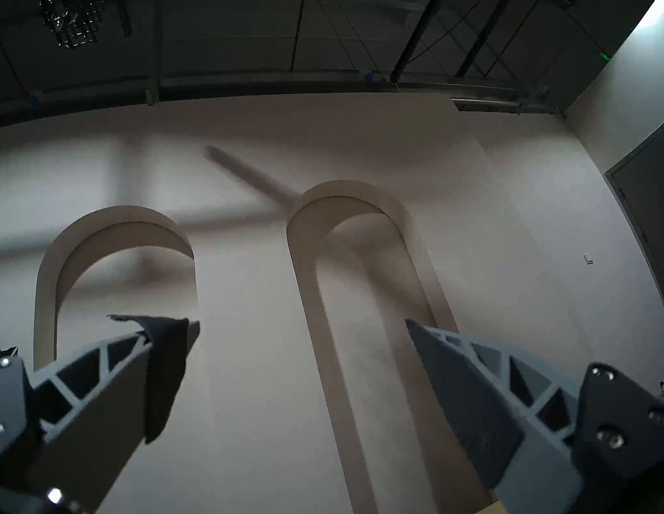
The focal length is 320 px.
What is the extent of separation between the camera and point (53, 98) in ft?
5.299

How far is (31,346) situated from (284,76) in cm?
229.5

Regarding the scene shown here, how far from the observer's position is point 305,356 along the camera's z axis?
1.463 meters

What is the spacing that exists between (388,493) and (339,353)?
731 millimetres

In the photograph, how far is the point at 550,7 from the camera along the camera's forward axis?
10.881 ft

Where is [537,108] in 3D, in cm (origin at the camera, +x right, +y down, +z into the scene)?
(229.2, -161.3, 319.6)

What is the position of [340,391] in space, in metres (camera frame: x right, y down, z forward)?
(0.050, 0.694, 1.619)

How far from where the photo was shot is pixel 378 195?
2.013 meters

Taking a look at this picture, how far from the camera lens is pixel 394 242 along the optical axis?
6.727ft

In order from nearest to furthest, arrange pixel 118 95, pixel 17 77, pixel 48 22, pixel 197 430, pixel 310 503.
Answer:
pixel 48 22, pixel 310 503, pixel 197 430, pixel 118 95, pixel 17 77

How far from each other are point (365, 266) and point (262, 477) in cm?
121.3

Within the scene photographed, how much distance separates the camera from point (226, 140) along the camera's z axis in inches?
72.75

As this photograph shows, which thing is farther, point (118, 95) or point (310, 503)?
point (118, 95)

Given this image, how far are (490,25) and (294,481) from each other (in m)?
4.173

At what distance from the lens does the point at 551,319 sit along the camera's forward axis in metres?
1.871

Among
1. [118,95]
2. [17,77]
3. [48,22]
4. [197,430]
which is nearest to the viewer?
[48,22]

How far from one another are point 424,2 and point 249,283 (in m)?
4.215

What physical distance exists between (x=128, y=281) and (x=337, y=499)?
4.816 feet

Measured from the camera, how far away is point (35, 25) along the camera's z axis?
2157mm

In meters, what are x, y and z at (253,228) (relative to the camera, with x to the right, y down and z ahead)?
(-0.417, -0.148, 1.657)

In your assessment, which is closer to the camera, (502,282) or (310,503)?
(310,503)

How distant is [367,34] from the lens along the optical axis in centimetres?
378.5

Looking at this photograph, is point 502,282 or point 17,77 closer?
point 502,282
